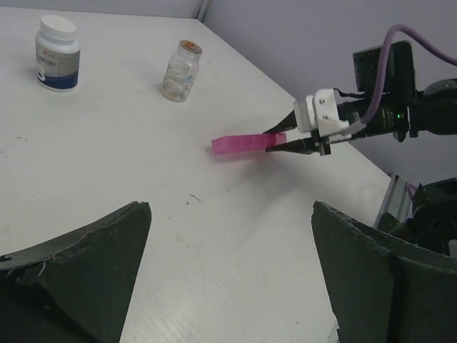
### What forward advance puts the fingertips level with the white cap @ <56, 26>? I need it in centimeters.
approx. 27.1 cm

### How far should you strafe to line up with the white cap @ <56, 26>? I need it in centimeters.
left 21.5 cm

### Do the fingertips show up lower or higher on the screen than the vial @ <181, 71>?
lower

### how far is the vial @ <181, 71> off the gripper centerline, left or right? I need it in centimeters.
left 8.2 cm

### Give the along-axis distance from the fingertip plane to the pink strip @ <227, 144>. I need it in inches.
approx. 9.0 in

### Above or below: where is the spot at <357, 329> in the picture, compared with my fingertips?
below

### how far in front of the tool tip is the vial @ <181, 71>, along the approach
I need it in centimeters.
approx. 34.0 cm

